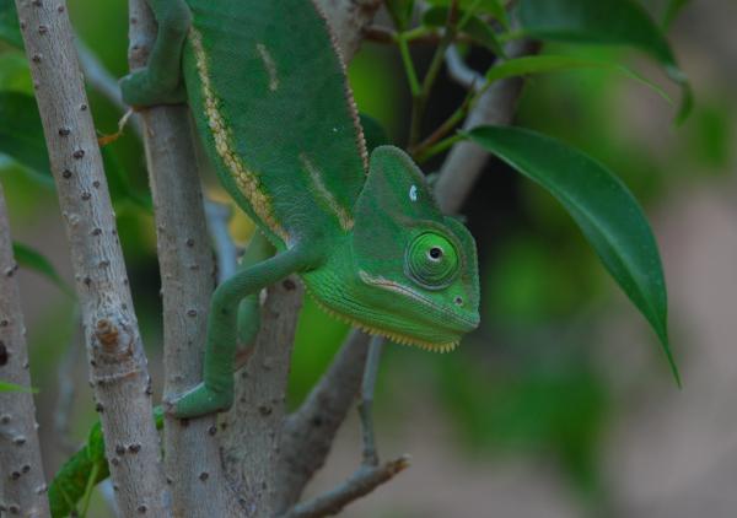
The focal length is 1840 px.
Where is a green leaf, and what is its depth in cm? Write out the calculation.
Pixel: (593, 215)
Endpoints: (503, 127), (679, 384)
Size in the image = √((679 - 503)² + (384 - 127)²) = 311 px
Physical size ≈ 8.8 cm
Depth = focal length × physical size / size in the image = 1840 × 8.8 / 311 = 52.1 cm
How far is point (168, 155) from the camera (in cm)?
47.4
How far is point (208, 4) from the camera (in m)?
0.504
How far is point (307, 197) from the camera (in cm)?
49.9
